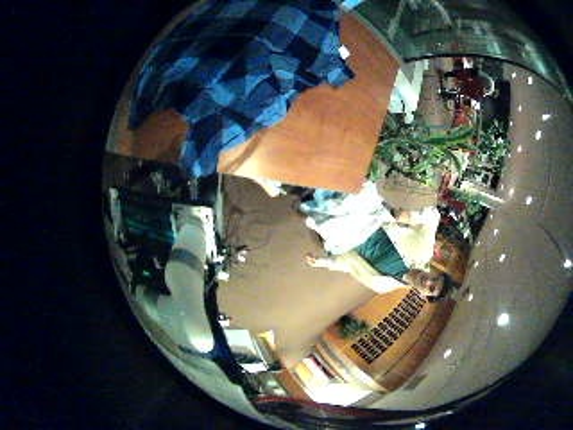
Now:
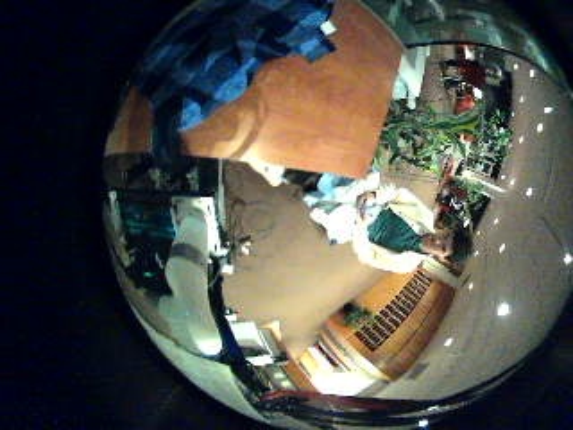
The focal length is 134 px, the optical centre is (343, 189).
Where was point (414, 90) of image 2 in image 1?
[411, 104]
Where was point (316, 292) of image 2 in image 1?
[311, 304]
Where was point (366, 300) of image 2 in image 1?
[363, 312]
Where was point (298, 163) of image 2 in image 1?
[297, 179]
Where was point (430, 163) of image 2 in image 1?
[426, 177]
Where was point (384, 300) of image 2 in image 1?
[382, 312]
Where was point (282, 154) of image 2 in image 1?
[282, 171]
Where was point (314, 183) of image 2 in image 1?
[311, 193]
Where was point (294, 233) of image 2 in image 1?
[291, 244]
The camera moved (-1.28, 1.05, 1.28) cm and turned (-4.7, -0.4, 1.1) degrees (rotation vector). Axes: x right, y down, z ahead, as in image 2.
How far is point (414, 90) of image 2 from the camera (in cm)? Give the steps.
In image 1: (411, 104)
Lens distortion: too large to triangulate
Estimated depth ≈ 88.8 cm
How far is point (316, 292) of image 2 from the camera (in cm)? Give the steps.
In image 1: (311, 304)
Lens distortion: too large to triangulate
Estimated depth ≈ 201.8 cm
